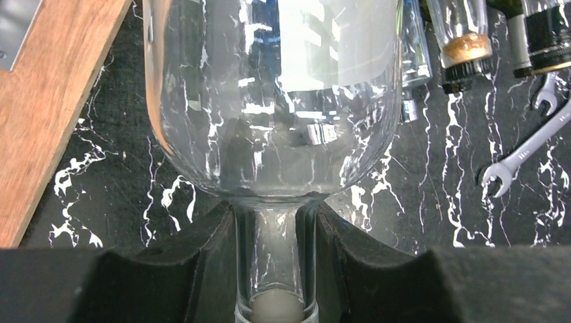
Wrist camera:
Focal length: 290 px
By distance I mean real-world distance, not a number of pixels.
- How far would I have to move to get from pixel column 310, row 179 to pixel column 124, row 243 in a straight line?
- It's about 11.4 inches.
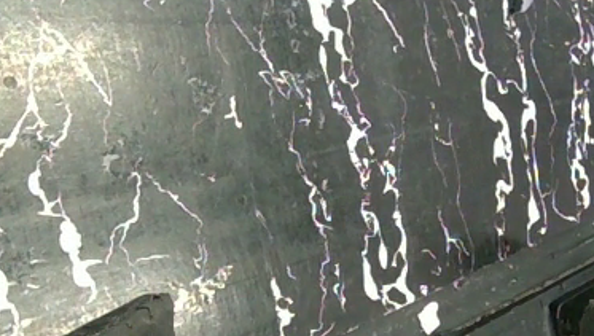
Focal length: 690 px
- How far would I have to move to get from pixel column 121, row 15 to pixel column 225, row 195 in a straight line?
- It's about 3.7 inches.
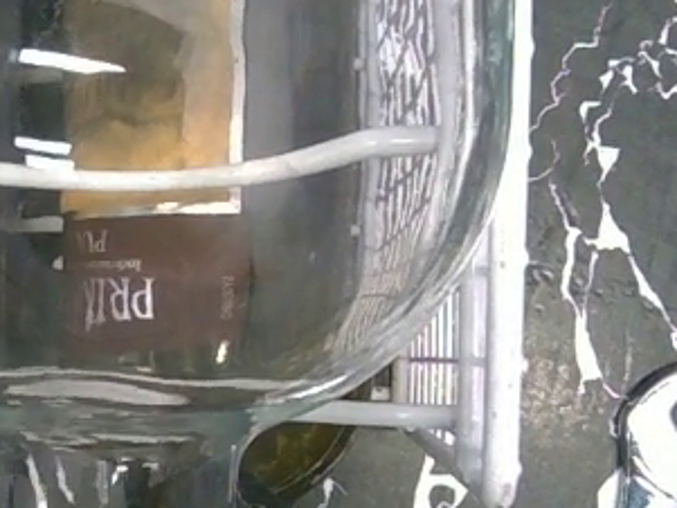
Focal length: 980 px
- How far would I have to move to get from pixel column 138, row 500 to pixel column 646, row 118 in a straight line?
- It's about 8.2 inches.
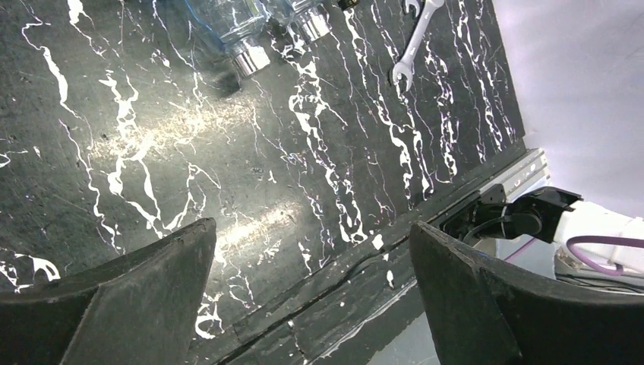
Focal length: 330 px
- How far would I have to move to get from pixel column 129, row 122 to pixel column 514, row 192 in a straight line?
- It's about 27.4 inches.
